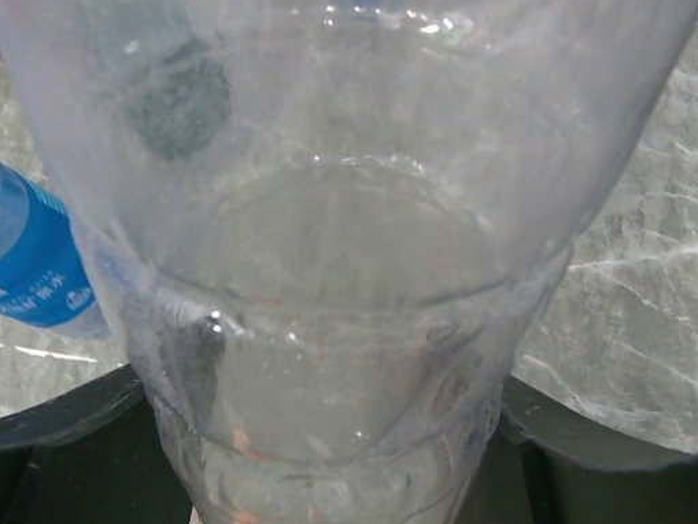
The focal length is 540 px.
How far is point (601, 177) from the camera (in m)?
0.286
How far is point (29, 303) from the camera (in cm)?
24.7
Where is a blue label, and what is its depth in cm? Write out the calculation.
Position in the image: (37, 286)
Opposite edges: (11, 318), (55, 198)
Apparent size = sqrt((55 - 11)^2 + (318 - 198)^2) = 128 px
Physical size: about 6.2 cm
Depth = focal length * physical size / apparent size = 540 * 6.2 / 128 = 26.2 cm
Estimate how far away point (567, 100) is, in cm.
30.1
